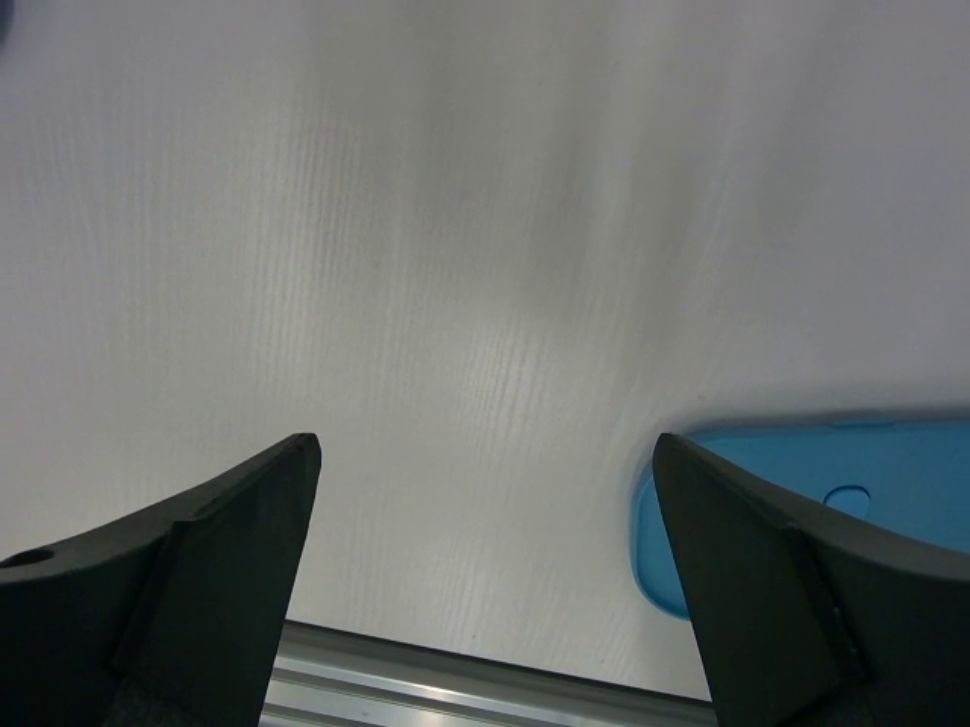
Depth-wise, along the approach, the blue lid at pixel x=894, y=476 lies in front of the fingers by 4.6 centimetres.
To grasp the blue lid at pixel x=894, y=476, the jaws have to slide right.
